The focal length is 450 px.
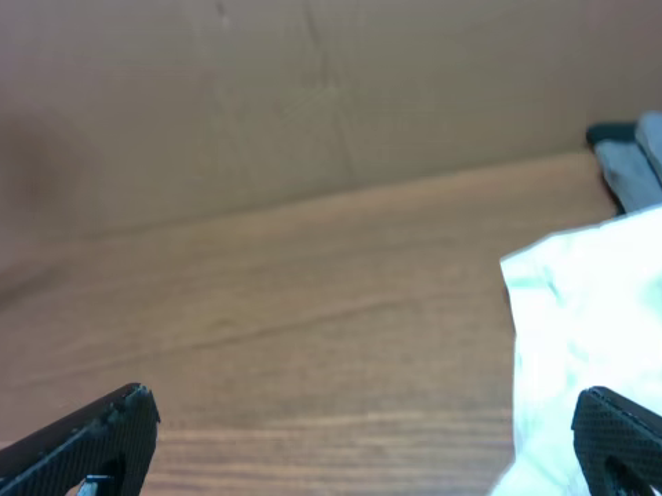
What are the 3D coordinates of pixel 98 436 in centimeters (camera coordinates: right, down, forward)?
(-3.9, 3.2, 7.9)

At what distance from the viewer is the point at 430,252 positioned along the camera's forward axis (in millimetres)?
439

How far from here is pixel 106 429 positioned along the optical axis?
0.081m

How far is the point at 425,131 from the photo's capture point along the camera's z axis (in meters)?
0.582

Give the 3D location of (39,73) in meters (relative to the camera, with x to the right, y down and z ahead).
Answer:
(-0.377, -0.227, 0.605)

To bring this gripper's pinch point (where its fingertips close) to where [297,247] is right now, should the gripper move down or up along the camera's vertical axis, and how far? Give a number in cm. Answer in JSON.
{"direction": "up", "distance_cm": 3.5}

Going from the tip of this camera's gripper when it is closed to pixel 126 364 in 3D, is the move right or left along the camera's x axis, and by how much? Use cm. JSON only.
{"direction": "left", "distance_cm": 19.2}

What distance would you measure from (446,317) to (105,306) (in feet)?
1.270

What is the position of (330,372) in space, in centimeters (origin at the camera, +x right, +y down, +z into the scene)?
(0.0, 9.4, 33.9)

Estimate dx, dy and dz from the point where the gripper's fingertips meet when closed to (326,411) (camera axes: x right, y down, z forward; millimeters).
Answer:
(-10, 78, 214)

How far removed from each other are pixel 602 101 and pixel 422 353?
0.427 meters

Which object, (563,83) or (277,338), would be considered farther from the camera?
(563,83)

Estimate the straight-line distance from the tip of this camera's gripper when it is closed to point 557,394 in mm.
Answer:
215

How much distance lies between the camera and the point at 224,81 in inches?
22.83

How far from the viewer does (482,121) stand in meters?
0.565

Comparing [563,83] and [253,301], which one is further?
[563,83]

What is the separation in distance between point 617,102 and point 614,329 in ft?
1.285

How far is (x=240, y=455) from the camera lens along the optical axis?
29.8 cm

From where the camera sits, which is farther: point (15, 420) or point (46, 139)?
point (46, 139)

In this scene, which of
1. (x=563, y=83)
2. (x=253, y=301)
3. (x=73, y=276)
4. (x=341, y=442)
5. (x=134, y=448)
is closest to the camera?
(x=134, y=448)

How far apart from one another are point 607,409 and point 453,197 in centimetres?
46.8

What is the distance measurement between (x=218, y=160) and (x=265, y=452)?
0.445 meters

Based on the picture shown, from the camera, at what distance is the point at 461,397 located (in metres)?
0.287

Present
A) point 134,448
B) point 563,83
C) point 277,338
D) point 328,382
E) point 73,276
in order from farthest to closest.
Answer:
point 73,276 > point 563,83 > point 277,338 > point 328,382 > point 134,448

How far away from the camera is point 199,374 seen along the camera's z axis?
380 millimetres

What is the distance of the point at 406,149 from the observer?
1.961ft

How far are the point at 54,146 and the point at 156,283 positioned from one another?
0.288 m
